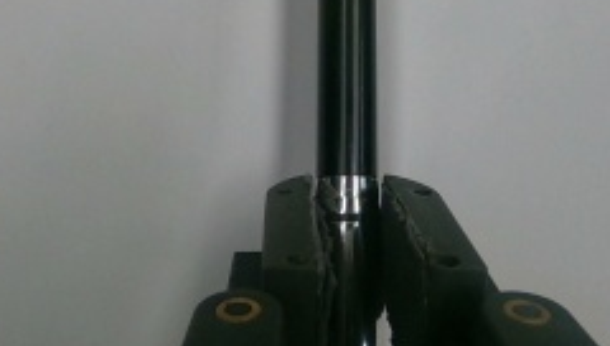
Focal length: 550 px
Input: So is the spot at pixel (133, 176) further from the camera than 7cm, would you say?
(A) No
(B) Yes
Output: B
Input: So is the spot at pixel (468, 69) further from the camera than 7.9cm, would you say?
(A) Yes
(B) No
Output: A
Input: So is the spot at pixel (283, 138) further from the camera than 7.9cm, would you say?
(A) No
(B) Yes
Output: B
Input: So is the spot at pixel (560, 92) further from the camera than 20cm, would you say?
(A) No
(B) Yes
Output: A
Input: So is the spot at pixel (125, 103) further from the camera than 28cm, would you say?
(A) Yes
(B) No
Output: B
Input: So is the spot at pixel (113, 222) further from the camera than 8cm, would you say?
(A) Yes
(B) No
Output: A
